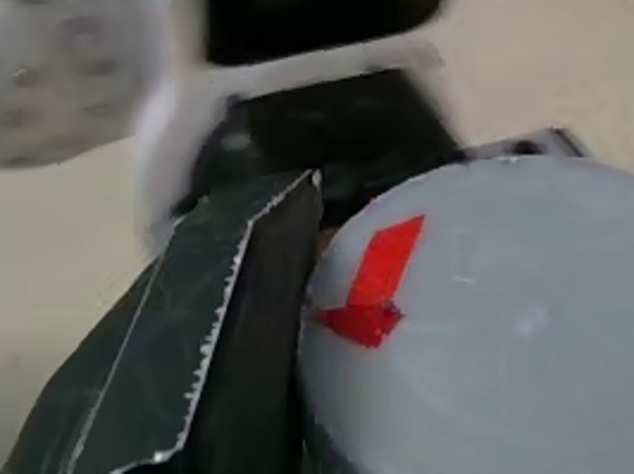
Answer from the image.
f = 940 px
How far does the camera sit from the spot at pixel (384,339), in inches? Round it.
3 inches.

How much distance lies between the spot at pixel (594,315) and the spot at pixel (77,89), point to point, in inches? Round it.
7 inches.

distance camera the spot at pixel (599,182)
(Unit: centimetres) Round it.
10 centimetres.

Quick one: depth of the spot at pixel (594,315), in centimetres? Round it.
8 centimetres.

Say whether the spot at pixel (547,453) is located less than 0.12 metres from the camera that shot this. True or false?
True.

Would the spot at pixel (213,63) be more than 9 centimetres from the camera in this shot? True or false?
True.

